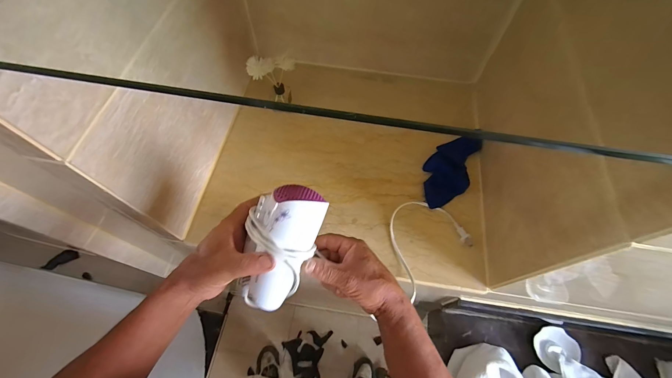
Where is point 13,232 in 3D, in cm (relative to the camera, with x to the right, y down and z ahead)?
(-161.0, 21.6, 144.9)

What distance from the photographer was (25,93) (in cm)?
28.8

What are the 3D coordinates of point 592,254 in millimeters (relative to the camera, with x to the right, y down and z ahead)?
(296, 76, 335)

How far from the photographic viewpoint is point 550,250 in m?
0.398

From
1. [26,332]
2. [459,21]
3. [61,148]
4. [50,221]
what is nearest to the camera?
[61,148]

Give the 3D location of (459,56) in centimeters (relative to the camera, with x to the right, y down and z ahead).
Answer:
(31.0, -33.4, 72.8)

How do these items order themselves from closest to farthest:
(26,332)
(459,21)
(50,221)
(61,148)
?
1. (61,148)
2. (26,332)
3. (50,221)
4. (459,21)

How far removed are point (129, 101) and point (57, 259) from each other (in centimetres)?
202.9

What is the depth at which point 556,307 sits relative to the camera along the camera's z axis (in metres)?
0.619

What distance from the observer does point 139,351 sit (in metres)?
0.343

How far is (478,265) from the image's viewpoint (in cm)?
57.8

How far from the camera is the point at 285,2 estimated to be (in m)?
0.736

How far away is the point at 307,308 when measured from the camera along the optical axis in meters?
1.371

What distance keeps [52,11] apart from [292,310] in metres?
1.309

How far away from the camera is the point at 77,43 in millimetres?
337

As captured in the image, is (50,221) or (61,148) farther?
(50,221)

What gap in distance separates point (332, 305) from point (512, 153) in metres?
1.091

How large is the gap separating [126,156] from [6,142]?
0.741 feet

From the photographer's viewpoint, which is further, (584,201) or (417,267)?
(417,267)

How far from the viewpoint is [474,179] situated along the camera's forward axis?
0.639 m

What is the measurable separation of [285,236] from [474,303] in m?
0.512

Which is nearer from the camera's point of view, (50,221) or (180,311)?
(180,311)

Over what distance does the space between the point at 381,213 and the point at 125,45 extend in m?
0.507
